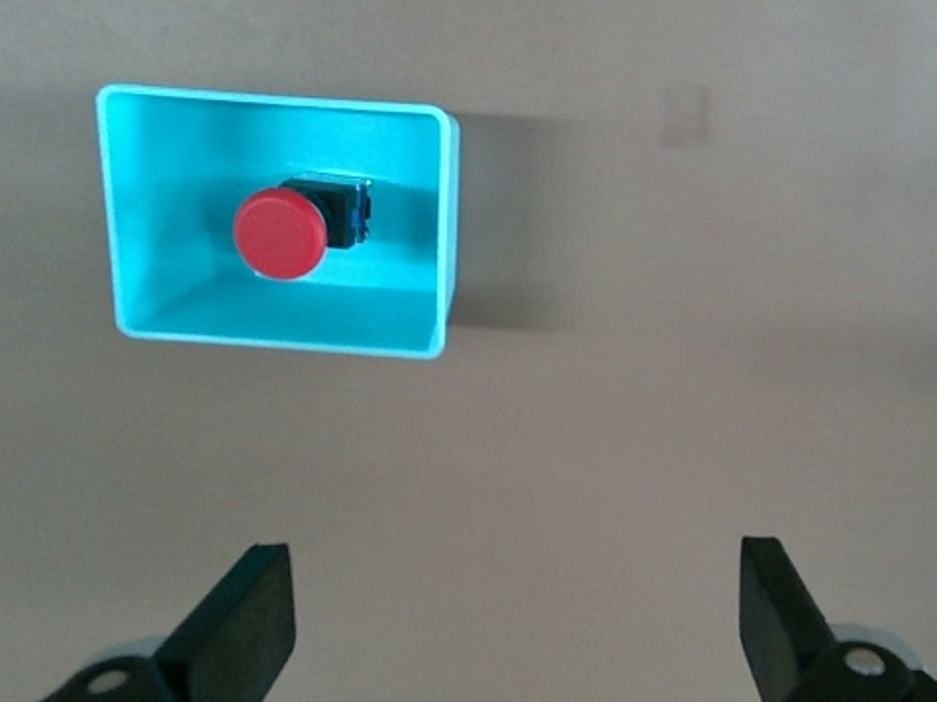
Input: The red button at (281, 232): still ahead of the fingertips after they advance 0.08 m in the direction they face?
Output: Yes
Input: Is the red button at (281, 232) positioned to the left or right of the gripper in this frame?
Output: left
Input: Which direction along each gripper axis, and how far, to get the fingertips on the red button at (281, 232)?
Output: 0.110 m left, 0.065 m up, 0.159 m forward
